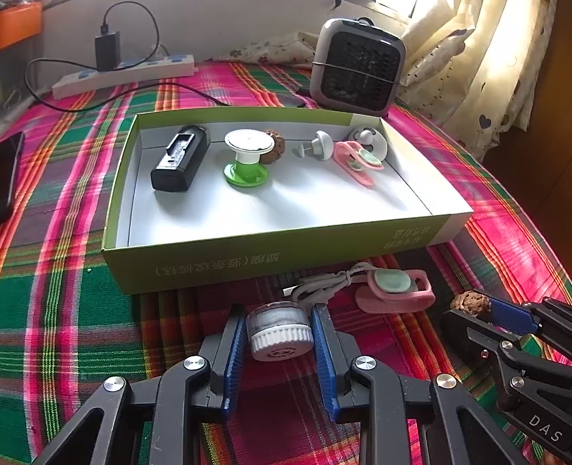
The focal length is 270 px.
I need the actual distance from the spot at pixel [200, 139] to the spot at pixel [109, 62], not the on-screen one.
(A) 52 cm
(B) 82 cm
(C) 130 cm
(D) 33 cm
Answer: D
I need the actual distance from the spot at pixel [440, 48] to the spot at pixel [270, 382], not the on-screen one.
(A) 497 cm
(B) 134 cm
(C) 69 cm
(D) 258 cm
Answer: C
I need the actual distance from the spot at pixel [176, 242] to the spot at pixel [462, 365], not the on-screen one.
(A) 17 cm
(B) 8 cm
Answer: A
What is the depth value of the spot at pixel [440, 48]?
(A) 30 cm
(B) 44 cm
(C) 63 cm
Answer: B
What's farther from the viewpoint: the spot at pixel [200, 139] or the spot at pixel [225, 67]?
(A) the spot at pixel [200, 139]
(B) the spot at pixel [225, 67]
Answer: B
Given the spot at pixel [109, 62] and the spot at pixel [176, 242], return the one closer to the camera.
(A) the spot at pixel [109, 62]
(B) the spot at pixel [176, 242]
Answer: B
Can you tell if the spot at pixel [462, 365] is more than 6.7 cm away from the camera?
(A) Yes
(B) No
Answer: A
